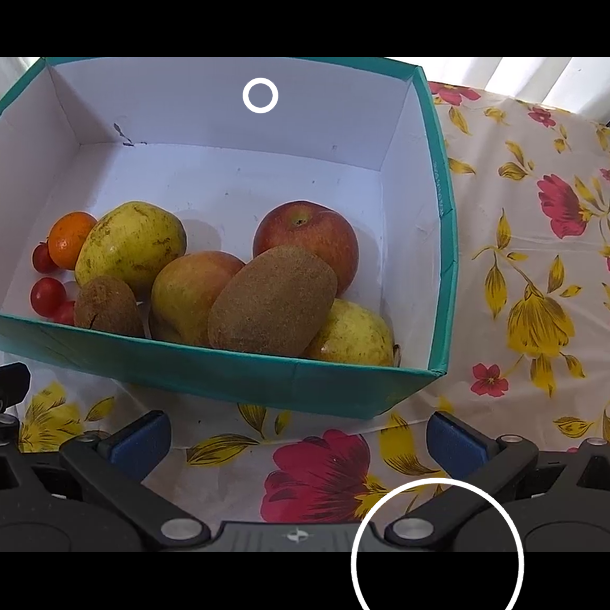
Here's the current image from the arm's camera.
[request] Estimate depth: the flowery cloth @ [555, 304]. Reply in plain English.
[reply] I'd estimate 27.7cm.
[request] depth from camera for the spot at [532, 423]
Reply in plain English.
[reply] The depth is 23.5cm.
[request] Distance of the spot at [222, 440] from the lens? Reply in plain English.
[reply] About 21.7cm from the camera.
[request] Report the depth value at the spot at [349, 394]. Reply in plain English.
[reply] Maybe 16.8cm.
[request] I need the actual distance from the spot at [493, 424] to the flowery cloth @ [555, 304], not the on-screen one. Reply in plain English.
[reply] The distance is about 12.2cm.
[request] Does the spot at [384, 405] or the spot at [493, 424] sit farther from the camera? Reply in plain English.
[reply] The spot at [493, 424].
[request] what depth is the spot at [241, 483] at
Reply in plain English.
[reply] About 20.8cm.
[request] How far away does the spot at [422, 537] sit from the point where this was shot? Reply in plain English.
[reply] Close to 5.2cm.
